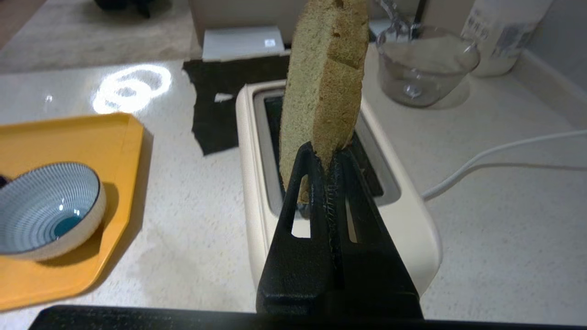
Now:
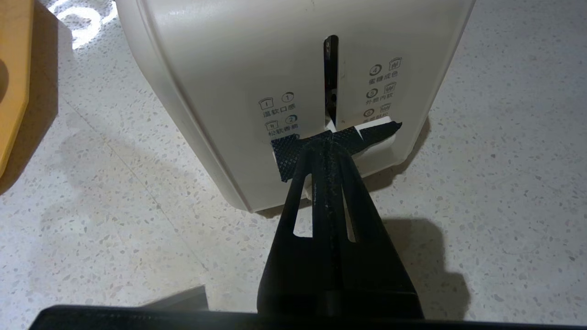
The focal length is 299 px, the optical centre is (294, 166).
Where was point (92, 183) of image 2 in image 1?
[160, 293]
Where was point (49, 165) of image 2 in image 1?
[129, 272]
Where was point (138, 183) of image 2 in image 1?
[195, 300]
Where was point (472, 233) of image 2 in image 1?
out of view
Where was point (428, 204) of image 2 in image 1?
out of view
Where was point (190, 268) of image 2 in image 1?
out of view
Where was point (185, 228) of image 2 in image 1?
out of view
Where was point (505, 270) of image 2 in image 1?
out of view
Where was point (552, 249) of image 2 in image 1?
out of view
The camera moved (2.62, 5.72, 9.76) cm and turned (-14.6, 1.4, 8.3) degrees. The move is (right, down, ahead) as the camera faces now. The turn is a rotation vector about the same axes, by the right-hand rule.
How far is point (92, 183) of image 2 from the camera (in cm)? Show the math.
Same point in image 1: (160, 293)
Lens distortion: small
With the camera's turn undone = (160, 293) rotated by (14.6, -1.4, -8.3) degrees = (175, 228)
Disparity in x = 175 - 92 = 83 px
Pixels from centre = 175 - 294 = -119 px
Depth = (focal length × move right - pixels from centre × move ahead) / disparity = (299 × 2.62 - (-119) × 9.76) / 83 = (783.38 - (-1161.44)) / 83 = 1944.82 / 83 = 23.4 cm
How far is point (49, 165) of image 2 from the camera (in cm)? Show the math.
Same point in image 1: (129, 272)
Lens distortion: small
With the camera's turn undone = (129, 272) rotated by (14.6, -1.4, -8.3) degrees = (141, 214)
Disparity in x = 141 - 49 = 92 px
Pixels from centre = 141 - 294 = -153 px
Depth = (focal length × move right - pixels from centre × move ahead) / disparity = (299 × 2.62 - (-153) × 9.76) / 92 = (783.38 - (-1493.28)) / 92 = 2276.66 / 92 = 24.7 cm
